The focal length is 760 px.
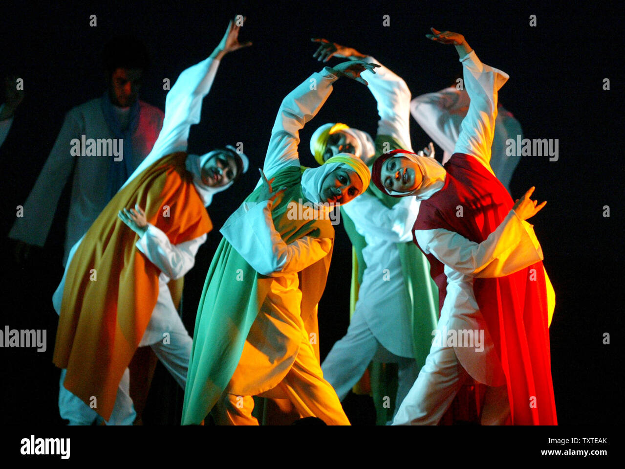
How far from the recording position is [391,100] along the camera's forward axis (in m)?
4.39

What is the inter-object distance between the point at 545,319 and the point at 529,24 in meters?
1.74

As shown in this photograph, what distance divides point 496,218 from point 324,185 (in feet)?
3.15

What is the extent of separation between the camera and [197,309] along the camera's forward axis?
4.28 meters

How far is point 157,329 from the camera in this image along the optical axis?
4.15 m

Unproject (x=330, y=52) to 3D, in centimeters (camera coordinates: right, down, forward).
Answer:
(10, -105, 440)

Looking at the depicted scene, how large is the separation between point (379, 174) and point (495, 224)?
677 mm

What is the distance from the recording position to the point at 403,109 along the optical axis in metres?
4.40

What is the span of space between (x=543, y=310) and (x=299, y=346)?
134 centimetres

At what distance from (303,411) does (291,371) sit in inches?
8.6

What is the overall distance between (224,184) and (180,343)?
2.97ft

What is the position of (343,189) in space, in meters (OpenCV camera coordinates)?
(0.16, -0.23, 3.92)

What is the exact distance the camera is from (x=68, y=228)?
14.2ft

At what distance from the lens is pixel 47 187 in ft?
14.3

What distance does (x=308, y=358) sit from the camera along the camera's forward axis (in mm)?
3949

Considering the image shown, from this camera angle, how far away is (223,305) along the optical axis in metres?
3.92

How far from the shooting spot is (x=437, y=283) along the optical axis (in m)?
4.12

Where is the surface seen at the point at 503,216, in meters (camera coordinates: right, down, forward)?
(1.03, -0.09, 4.10)
